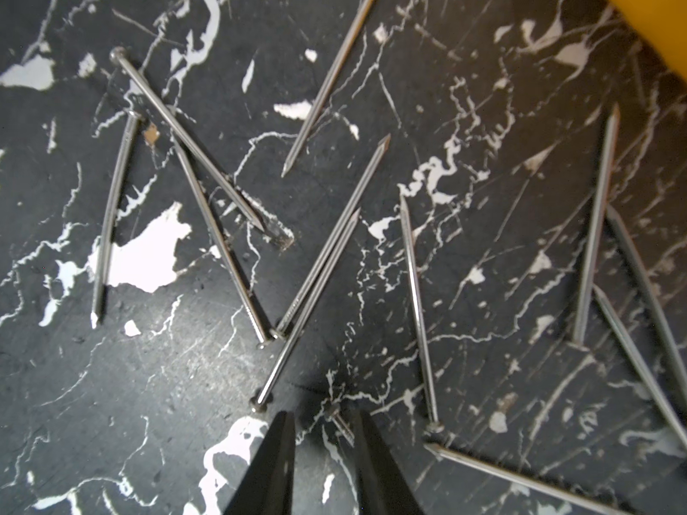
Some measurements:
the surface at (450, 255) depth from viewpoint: 104 mm
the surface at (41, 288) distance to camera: 102 mm
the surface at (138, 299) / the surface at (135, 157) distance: 49 mm
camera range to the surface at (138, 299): 103 mm
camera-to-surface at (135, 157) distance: 101 mm
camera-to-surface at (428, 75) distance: 102 mm
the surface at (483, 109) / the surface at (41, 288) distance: 172 mm
